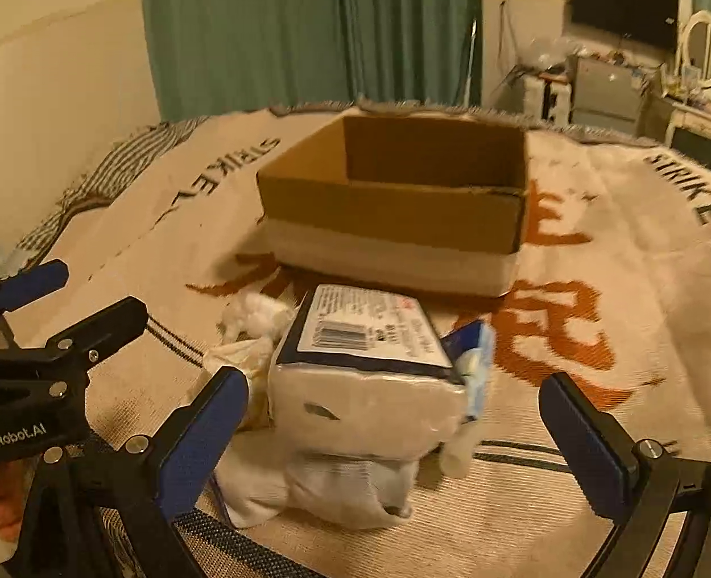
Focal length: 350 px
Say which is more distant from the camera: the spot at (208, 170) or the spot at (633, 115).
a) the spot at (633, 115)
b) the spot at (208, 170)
a

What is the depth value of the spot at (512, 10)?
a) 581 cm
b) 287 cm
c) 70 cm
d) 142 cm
d

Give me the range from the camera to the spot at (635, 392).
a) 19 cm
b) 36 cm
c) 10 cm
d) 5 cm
a

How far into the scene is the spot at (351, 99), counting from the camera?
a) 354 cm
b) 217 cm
b

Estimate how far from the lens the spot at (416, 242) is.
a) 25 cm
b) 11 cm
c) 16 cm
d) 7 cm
a

